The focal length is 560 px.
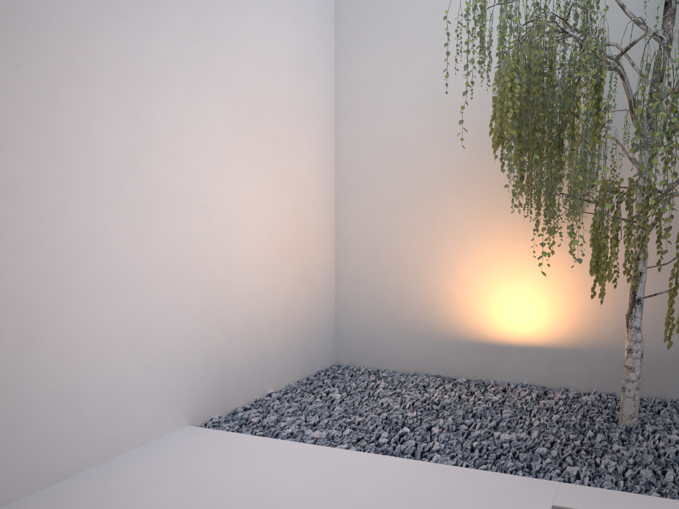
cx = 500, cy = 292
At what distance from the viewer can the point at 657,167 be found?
12.0 feet

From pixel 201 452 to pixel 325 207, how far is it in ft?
6.75

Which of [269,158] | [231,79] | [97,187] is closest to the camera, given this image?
[97,187]

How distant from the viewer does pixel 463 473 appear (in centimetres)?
261

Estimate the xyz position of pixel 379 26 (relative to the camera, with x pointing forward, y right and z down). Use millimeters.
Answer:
(4077, -892, -1946)

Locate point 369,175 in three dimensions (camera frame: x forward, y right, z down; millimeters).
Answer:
(4248, -983, -886)

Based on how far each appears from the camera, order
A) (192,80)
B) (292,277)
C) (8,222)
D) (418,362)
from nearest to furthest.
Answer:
(8,222) < (192,80) < (292,277) < (418,362)

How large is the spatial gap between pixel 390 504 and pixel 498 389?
1707 millimetres

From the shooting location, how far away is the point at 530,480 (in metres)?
2.56

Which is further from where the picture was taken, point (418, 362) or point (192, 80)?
point (418, 362)

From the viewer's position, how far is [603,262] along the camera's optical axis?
2406 millimetres

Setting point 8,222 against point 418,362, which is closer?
point 8,222

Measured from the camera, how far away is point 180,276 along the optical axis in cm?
300

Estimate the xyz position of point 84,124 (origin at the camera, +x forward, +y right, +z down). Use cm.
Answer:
(245, -182, -74)

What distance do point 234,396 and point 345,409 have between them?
0.68 metres

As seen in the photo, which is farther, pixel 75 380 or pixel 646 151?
pixel 646 151

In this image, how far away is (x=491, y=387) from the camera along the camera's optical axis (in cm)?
403

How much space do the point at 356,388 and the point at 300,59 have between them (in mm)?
2322

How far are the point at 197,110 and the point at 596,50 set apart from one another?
7.14 feet

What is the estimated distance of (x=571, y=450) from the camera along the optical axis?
117 inches

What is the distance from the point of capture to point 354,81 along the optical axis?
4.19m

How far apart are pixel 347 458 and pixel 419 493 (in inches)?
20.4

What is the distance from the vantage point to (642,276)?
3244 millimetres
